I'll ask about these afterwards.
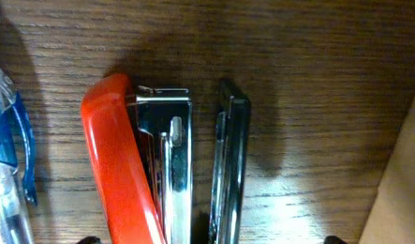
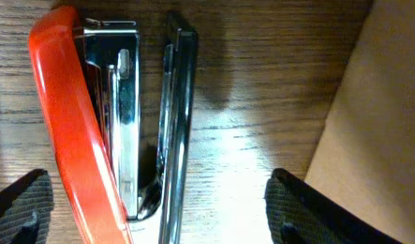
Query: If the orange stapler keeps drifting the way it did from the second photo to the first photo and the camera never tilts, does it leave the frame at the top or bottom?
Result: bottom
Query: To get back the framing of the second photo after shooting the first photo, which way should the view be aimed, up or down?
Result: down
